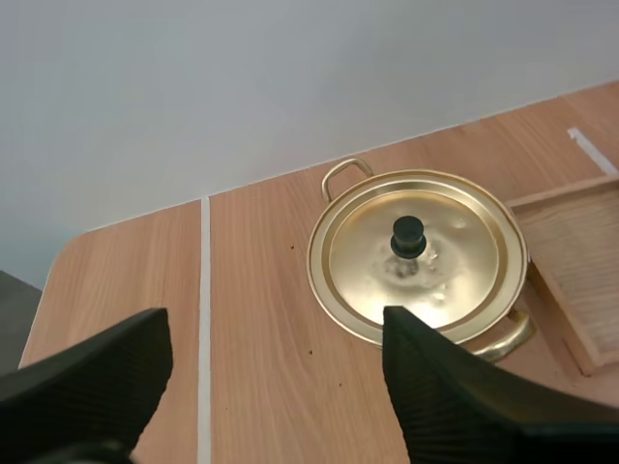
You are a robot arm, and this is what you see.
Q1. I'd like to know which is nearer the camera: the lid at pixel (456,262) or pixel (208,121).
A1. lid at pixel (456,262)

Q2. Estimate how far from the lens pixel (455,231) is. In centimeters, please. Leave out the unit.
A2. 31.3

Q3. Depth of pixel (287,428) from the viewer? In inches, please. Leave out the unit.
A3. 12.4

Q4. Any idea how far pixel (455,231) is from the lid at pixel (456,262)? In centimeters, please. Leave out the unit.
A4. 3.1

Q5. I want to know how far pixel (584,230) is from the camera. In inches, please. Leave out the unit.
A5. 14.0

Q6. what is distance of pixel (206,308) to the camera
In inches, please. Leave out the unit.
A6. 15.7

